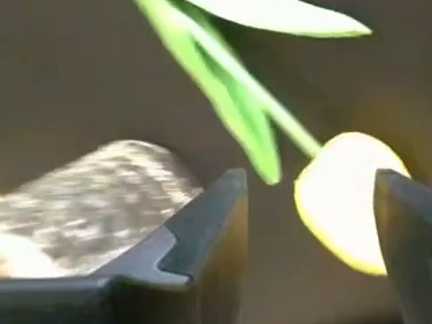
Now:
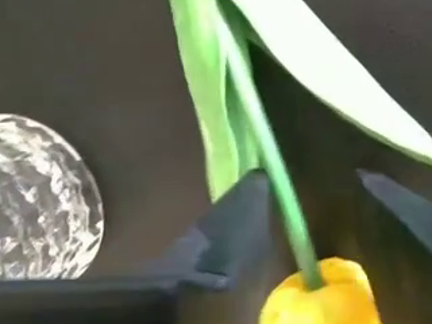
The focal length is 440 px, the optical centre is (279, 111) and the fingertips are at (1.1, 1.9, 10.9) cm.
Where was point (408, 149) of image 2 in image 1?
[332, 33]
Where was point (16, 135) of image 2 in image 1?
[134, 155]
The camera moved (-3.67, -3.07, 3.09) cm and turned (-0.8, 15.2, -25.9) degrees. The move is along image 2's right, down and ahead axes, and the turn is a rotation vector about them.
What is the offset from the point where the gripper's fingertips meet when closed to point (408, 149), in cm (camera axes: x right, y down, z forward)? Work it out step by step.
Match in image 1: (332, 33)
Lens distortion: small
Without the rotation = (332, 33) rotated by (0.8, -15.2, 25.9) degrees = (249, 32)
Shift in x = 249 - 408 = -159 px
Pixels from centre = 249 - 279 = -30 px
Depth = (focal length * move right - pixels from centre * move ahead) / shift = (440 * (-3.67) - (-30) * 3.09) / (-159) = (-1614.8 - (-92.7)) / (-159) = -1522.1 / (-159) = 9.6 cm
Right of the camera = (x - centre x) * depth / focal length = (408 - 279) * 9.6 / 440 = 2.8 cm
Down from the camera = (y - centre y) * depth / focal length = (149 - 111) * 9.6 / 440 = 0.8 cm
From the fingertips = (right, down, depth) - fingertips = (2.8, 0.8, 9.6) - (1.1, 1.9, 10.9) = (1.7, -1.1, -1.3) cm
Between the fingers? maybe
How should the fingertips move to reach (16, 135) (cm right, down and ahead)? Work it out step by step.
Match in image 1: (134, 155)
Lens distortion: small
Without the rotation = (134, 155) rotated by (0.8, -15.2, 25.9) degrees = (-12, 49)
Shift in y = 49 - 135 = -86 px
Pixels from centre = 49 - 111 = -62 px
Depth = (focal length * move down - pixels from centre * move ahead) / shift = (440 * (-3.07) - (-62) * 3.09) / (-86) = (-1350.8 - (-191.58)) / (-86) = -1159.22 / (-86) = 13.5 cm
Right of the camera = (x - centre x) * depth / focal length = (16 - 279) * 13.5 / 440 = -8.1 cm
Down from the camera = (y - centre y) * depth / focal length = (135 - 111) * 13.5 / 440 = 0.7 cm
From the fingertips = (right, down, depth) - fingertips = (-8.1, 0.7, 13.5) - (1.1, 1.9, 10.9) = (-9.2, -1.2, 2.6) cm
Between the fingers? no
